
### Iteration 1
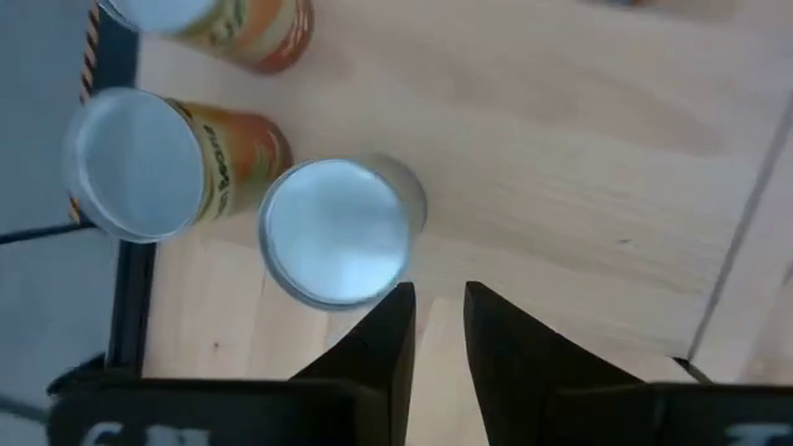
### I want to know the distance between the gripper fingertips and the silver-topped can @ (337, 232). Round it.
3 inches.


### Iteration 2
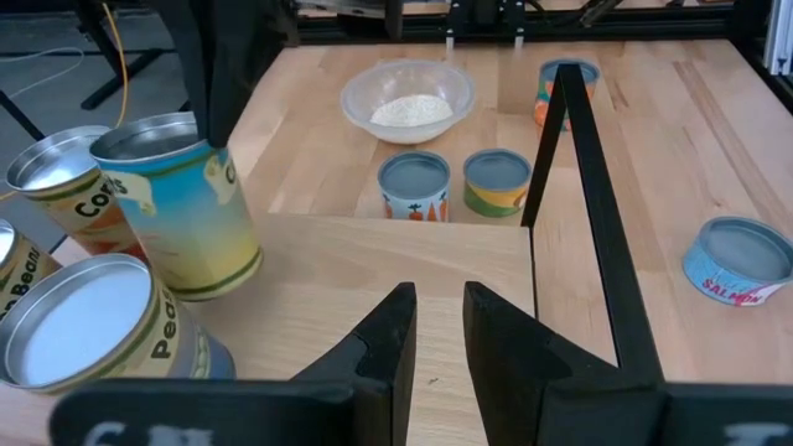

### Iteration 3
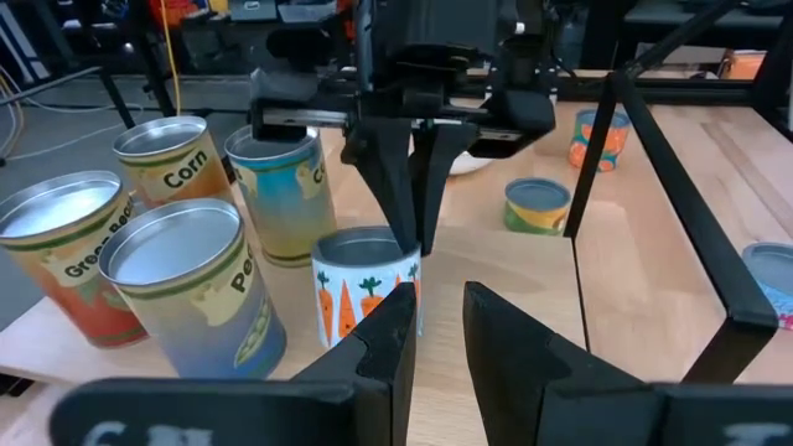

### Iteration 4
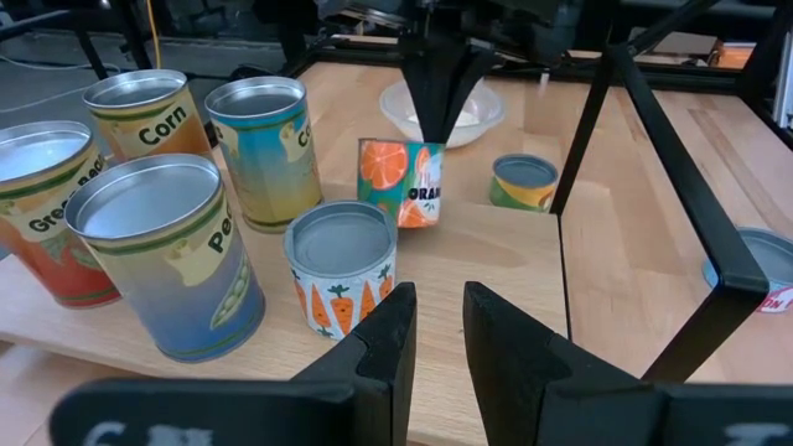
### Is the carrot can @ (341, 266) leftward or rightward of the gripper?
Left.

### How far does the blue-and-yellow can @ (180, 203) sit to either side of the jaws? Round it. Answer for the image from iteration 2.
5 inches left.

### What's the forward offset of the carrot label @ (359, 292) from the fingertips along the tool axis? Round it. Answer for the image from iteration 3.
3 inches.

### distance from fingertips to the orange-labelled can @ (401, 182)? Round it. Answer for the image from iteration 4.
6 inches.

